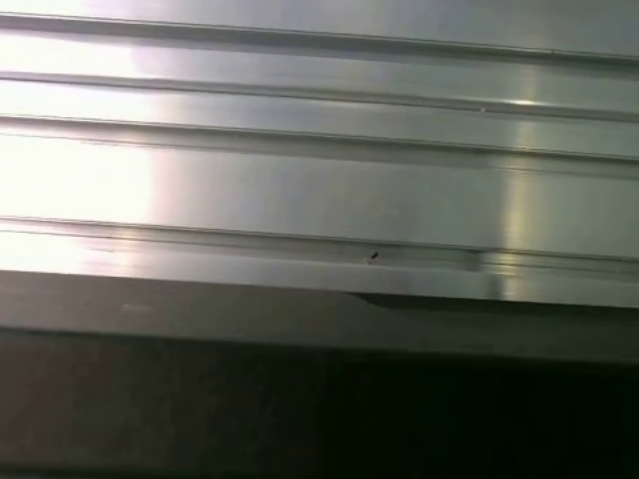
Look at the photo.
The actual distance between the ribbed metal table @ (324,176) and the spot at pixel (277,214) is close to 2.4 cm.
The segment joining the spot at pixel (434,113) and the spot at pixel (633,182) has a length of 8.6 cm.
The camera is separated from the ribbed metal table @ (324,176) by 21.5 cm.
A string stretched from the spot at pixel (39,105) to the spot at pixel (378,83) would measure 13.1 cm.
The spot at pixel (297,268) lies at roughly 21.8 cm from the camera.
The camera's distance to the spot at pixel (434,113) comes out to 21.2 cm.
